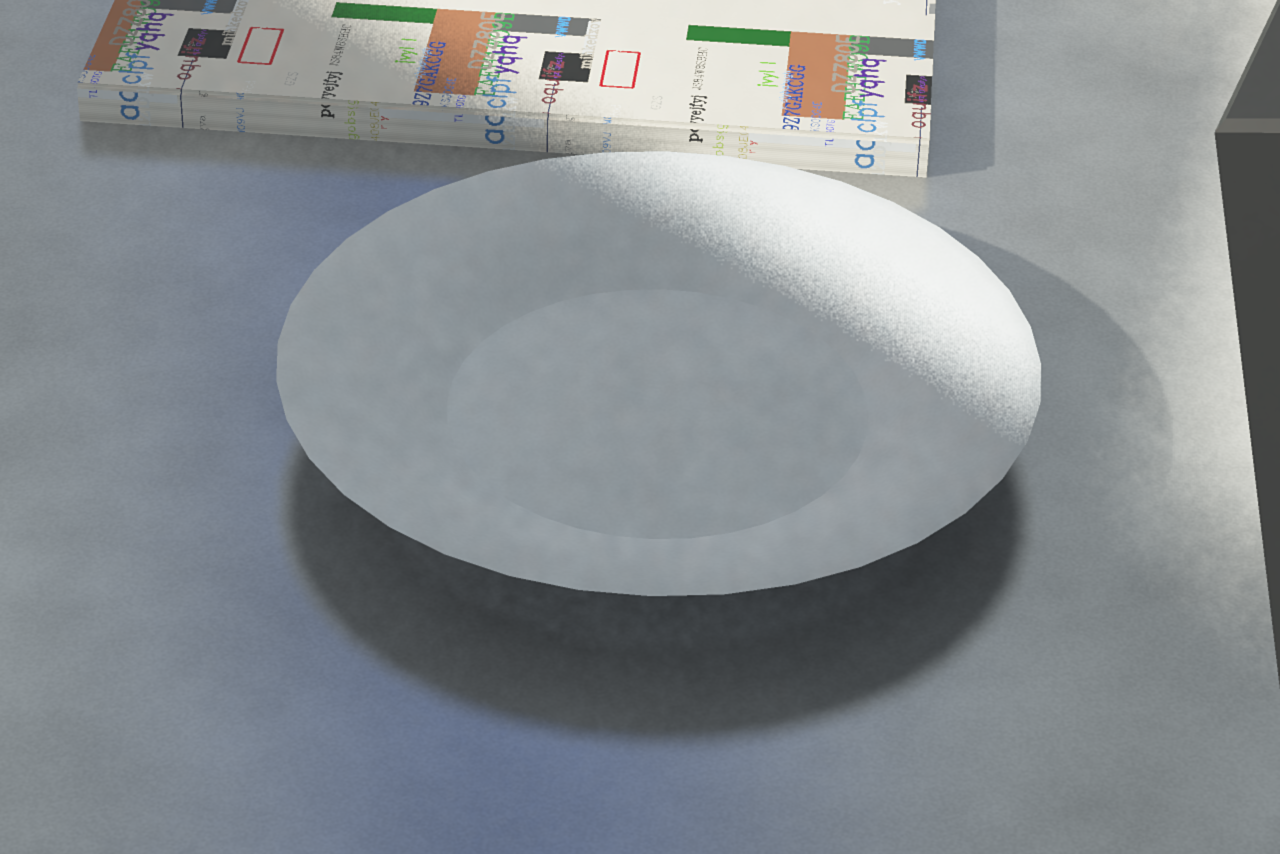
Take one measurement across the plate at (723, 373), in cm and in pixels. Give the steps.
Real size ≈ 14.6 cm
Endpoints: (277, 373), (1040, 373)
Apparent size = 1040 - 277 = 763 px
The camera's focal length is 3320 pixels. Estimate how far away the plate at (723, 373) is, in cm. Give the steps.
Distance = focal length · real size / apparent size = 3320 · 14.6 / 763 = 63.5 cm
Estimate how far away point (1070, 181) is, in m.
0.725
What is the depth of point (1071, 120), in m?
0.745
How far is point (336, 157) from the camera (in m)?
0.727
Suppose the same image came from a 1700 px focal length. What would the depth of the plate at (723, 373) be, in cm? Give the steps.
Distance = focal length · real size / apparent size = 1700 · 14.6 / 763 = 32.5 cm
